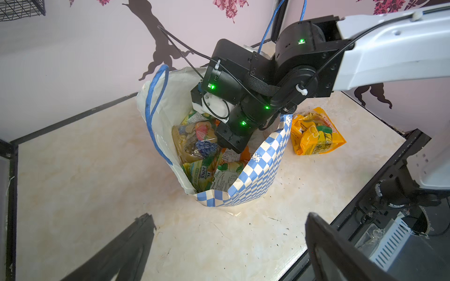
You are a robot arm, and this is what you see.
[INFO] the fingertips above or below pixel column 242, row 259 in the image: Above.
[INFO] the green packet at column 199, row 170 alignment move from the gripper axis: Left by 6.5 centimetres, down by 15.1 centimetres.
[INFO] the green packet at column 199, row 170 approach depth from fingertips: 23.4 centimetres.
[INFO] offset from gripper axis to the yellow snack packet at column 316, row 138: Right by 25.8 centimetres, down by 12.5 centimetres.
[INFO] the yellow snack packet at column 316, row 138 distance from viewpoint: 45.3 centimetres.
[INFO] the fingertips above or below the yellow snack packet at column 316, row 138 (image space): Below.
